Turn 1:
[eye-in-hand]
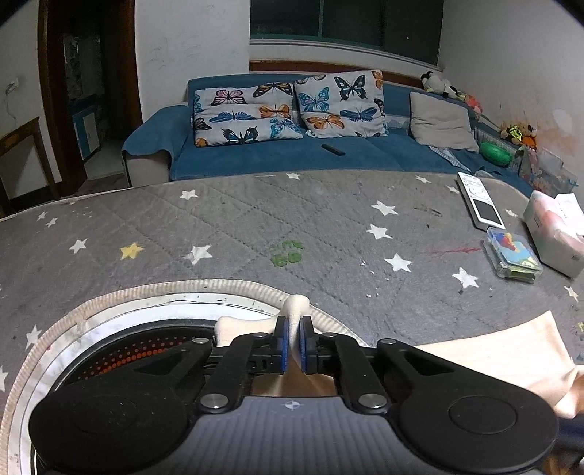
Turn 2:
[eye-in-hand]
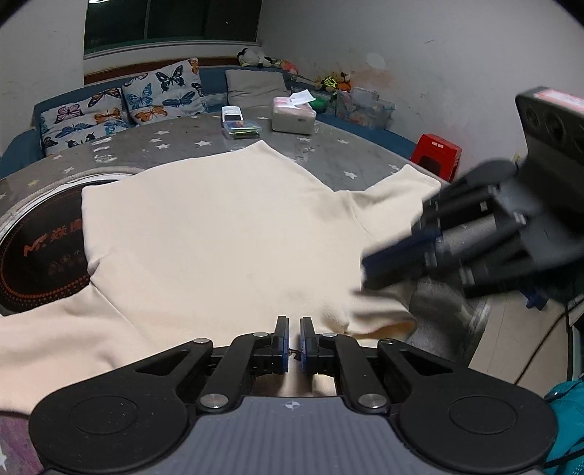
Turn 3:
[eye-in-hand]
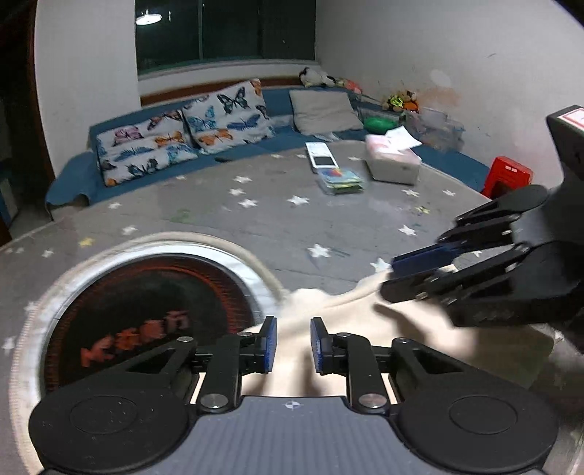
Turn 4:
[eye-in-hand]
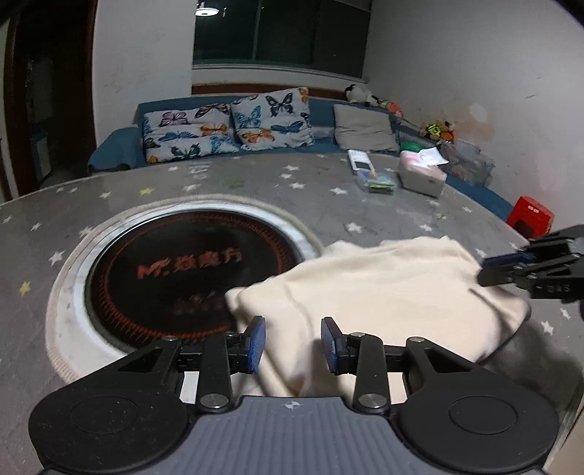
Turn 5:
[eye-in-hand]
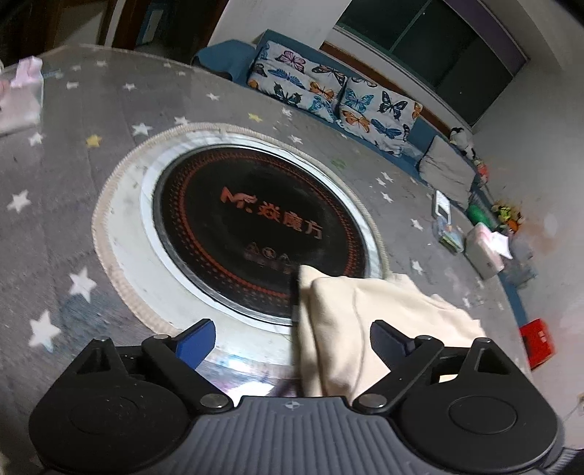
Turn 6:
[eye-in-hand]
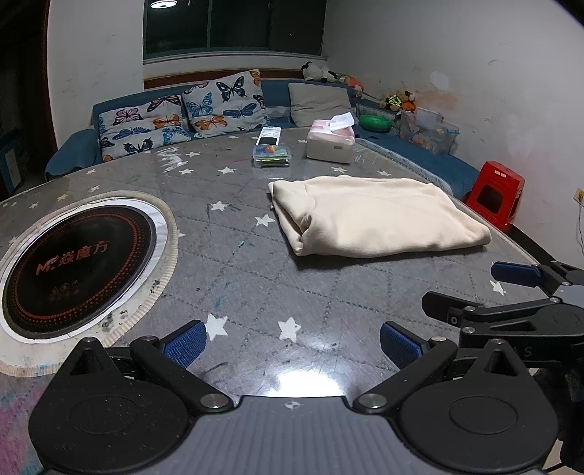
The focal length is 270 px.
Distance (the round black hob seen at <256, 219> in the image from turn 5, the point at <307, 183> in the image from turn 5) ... 11.7 cm
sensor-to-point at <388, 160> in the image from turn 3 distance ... 41.5 cm
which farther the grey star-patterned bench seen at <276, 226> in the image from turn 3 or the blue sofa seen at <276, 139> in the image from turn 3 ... the blue sofa
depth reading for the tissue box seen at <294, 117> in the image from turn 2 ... 48.7 cm
